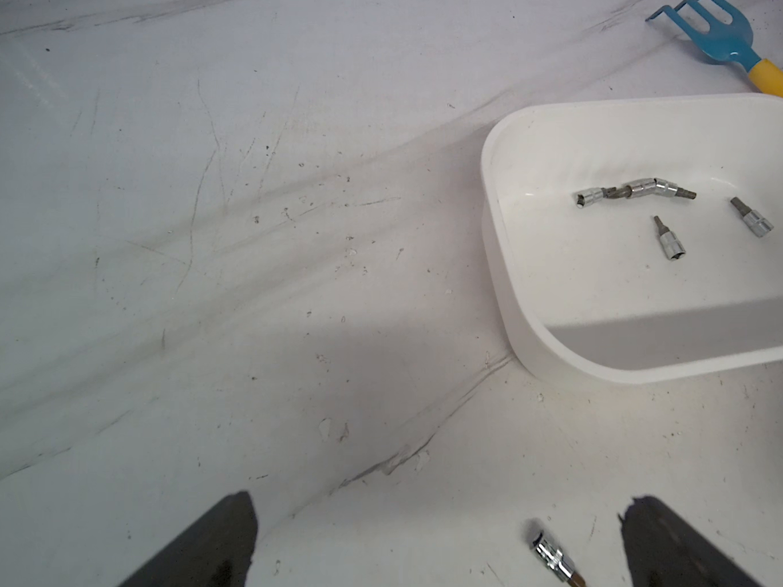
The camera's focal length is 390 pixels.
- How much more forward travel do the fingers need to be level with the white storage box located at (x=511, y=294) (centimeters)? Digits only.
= 10.7
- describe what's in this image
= A white marble-look surface holds a white plastic bin with several small metal bits in it, with another metal bit lying between two dark gripper fingers and a blue and yellow hand fork at the top right.
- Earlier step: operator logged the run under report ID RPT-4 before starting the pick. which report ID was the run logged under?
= The run was logged under RPT-4.
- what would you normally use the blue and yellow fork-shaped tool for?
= loosening or raking soil
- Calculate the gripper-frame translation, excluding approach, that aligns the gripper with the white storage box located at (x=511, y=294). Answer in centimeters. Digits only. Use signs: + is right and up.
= (+3.3, +0.4)
